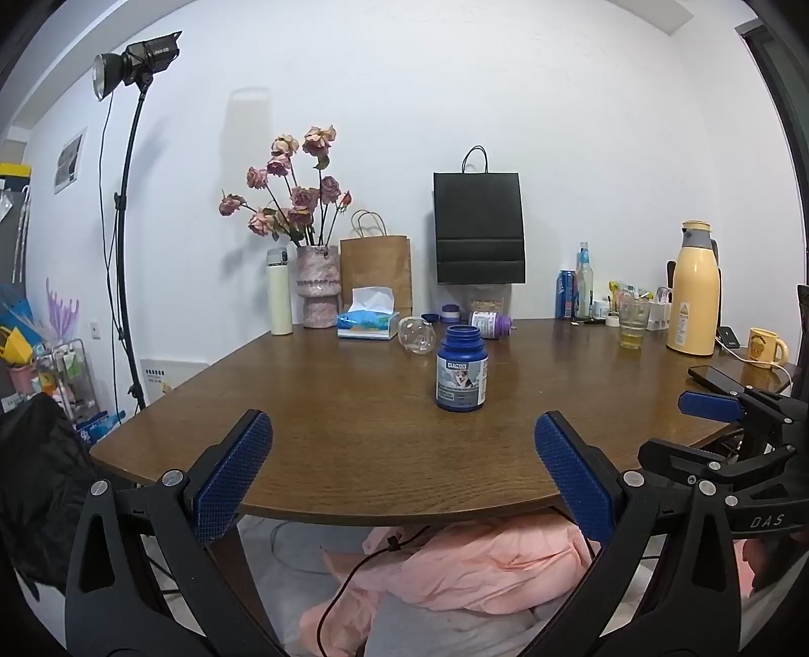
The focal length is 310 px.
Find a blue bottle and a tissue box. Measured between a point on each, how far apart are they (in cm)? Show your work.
Blue bottle: at (461, 363), depth ~ 35.4 cm
Tissue box: at (366, 325), depth ~ 72.7 cm
Gap in the image plane ~ 15.7 cm
Depth gap = 72.7 - 35.4 = 37.3 cm
Straight-line distance = sqrt(gap in the image plane**2 + depth gap**2) = sqrt(15.7**2 + 37.3**2) = 40.5 cm
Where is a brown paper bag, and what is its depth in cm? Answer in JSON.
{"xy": [377, 261], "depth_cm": 89.5}
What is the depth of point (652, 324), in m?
0.735
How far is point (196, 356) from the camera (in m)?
1.010
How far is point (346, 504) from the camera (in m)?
0.212
